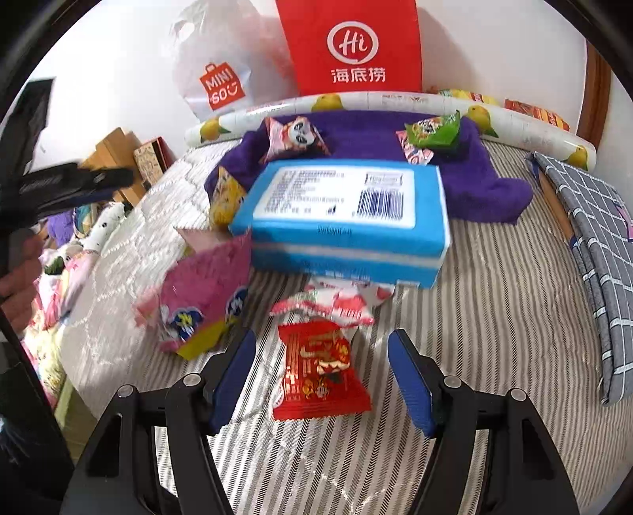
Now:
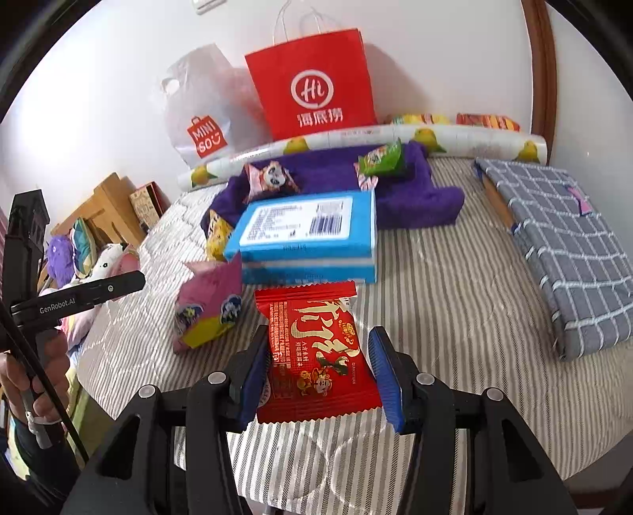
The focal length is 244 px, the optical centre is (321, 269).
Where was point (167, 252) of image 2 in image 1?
[163, 216]
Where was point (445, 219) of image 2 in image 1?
[508, 216]
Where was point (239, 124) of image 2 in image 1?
[260, 77]
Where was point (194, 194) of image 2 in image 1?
[202, 150]
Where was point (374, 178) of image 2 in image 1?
[427, 152]
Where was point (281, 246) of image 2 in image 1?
[314, 226]
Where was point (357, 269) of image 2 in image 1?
[416, 270]
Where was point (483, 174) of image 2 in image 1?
[540, 171]
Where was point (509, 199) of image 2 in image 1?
[574, 208]
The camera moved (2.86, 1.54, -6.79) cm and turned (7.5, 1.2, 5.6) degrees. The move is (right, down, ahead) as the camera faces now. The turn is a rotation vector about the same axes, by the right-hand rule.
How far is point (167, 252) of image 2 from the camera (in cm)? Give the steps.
Match in image 1: (163, 216)
Lens distortion: too large to triangulate
Depth by eye ≈ 38.3 cm
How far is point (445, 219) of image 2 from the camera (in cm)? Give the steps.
Match in image 1: (508, 216)
Lens distortion: too large to triangulate
Depth by eye ≈ 26.7 cm
